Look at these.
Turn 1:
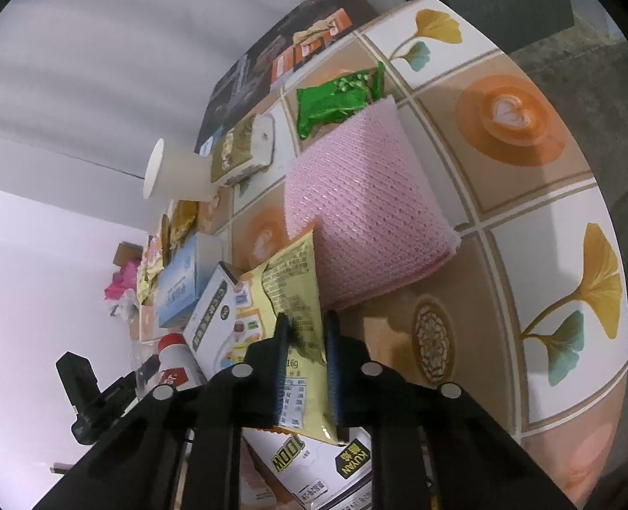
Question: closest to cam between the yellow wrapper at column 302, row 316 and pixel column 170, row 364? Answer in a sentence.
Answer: That's the yellow wrapper at column 302, row 316.

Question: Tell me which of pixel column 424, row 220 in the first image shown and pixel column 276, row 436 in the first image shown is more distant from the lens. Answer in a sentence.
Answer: That would be pixel column 276, row 436 in the first image shown.

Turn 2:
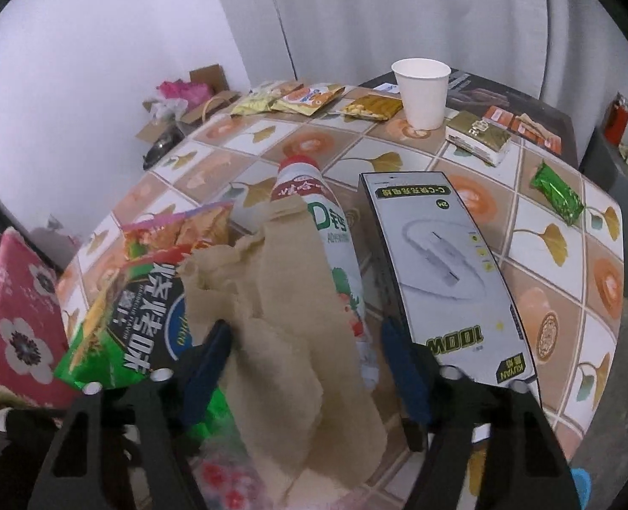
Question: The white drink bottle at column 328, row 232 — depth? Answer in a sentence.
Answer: It's roughly 0.151 m from the lens.

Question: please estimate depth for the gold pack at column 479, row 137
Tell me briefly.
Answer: Roughly 0.228 m from the viewpoint.

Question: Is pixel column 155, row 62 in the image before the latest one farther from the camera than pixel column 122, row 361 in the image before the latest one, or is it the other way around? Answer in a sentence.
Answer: Pixel column 122, row 361 in the image before the latest one lies farther out.

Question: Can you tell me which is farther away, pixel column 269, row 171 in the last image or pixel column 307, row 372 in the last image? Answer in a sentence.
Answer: It's pixel column 269, row 171 in the last image.

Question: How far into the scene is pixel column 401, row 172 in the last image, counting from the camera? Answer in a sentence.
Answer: I'd estimate 0.205 m.

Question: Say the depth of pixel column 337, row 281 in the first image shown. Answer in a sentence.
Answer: Its depth is about 0.119 m.

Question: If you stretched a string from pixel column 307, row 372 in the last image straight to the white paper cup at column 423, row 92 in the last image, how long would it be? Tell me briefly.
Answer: ~0.305 m

